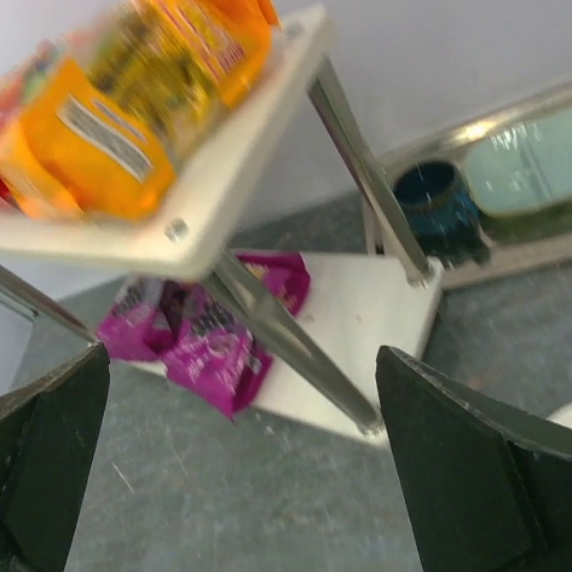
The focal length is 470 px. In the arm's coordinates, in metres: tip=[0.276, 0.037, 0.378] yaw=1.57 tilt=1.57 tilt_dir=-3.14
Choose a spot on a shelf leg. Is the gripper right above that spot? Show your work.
Shelf leg: at (232, 284)
Spot straight below the gripper: (480, 559)
Error right in the picture ~ -0.041 m
Error up in the picture ~ 0.091 m
Picture right, in the arm's axes = (cos(yaw), sin(yaw)) = (cos(1.57), sin(1.57)) = (0.001, 1.000)
Picture up, in the arm's axes = (-sin(yaw), cos(yaw)) = (-1.000, 0.001)
Move = error right * picture right + error up * picture up = -0.041 * (0.001, 1.000) + 0.091 * (-1.000, 0.001) = (-0.091, -0.041) m
Target = tip + move = (0.276, 0.037) + (-0.091, -0.041) = (0.185, -0.004) m
Length of the move = sqrt((-0.091)**2 + (-0.041)**2) = 0.100 m
Lined up (within 0.02 m)? 0.100 >= 0.02, so no
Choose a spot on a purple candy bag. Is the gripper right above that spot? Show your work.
Purple candy bag: at (136, 331)
Spot straight below the gripper: (480, 559)
Error right in the picture ~ -0.288 m
Error up in the picture ~ 0.251 m
Picture right, in the arm's axes = (cos(yaw), sin(yaw)) = (cos(1.57), sin(1.57)) = (0.001, 1.000)
Picture up, in the arm's axes = (-sin(yaw), cos(yaw)) = (-1.000, 0.001)
Move = error right * picture right + error up * picture up = -0.288 * (0.001, 1.000) + 0.251 * (-1.000, 0.001) = (-0.251, -0.288) m
Target = tip + move = (0.276, 0.037) + (-0.251, -0.288) = (0.025, -0.251) m
Length of the move = sqrt((-0.251)**2 + (-0.288)**2) = 0.382 m
Lined up (within 0.02 m)? 0.382 >= 0.02, so no
